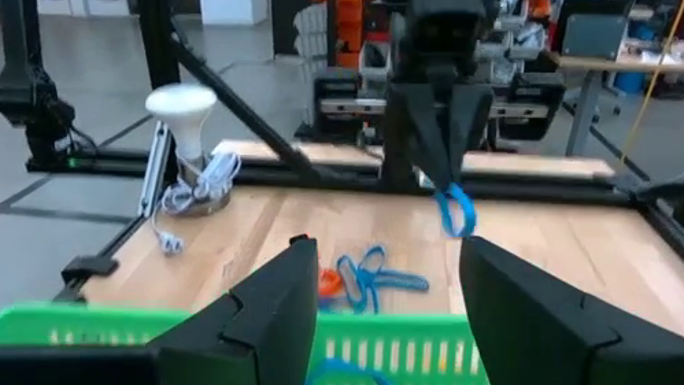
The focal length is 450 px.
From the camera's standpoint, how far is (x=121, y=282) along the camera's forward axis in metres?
0.52

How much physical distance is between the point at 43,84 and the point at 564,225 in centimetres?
81.5

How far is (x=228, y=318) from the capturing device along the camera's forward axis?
0.07 m

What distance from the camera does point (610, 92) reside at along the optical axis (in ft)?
12.75

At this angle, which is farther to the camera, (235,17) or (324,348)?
(235,17)

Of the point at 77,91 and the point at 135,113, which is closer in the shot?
the point at 135,113

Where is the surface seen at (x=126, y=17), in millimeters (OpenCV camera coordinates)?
(-2829, -2307, 5705)

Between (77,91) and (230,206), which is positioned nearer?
(230,206)

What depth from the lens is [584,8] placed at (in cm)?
192.1

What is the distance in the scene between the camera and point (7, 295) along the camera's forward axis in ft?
5.60

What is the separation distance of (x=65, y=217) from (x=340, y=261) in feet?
7.04

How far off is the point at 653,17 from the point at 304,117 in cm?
229.0

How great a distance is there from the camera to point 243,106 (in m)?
0.66

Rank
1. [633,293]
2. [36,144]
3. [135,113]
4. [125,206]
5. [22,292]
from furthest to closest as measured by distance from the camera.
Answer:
[135,113], [125,206], [22,292], [36,144], [633,293]

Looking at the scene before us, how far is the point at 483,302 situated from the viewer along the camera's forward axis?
9.1 centimetres

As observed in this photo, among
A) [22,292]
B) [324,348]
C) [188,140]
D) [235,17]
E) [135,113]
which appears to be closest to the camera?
[324,348]

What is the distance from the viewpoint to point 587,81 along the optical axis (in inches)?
96.15

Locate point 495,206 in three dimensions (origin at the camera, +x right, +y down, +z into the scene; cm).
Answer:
(23.3, 2.0, 67.0)

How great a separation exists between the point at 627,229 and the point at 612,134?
310.8 centimetres

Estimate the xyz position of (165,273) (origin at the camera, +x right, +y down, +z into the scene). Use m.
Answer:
(-0.212, 0.096, 0.531)

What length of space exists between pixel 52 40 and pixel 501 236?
6.19 m

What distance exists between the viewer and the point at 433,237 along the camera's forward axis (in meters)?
0.60

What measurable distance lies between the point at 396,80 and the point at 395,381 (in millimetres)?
207
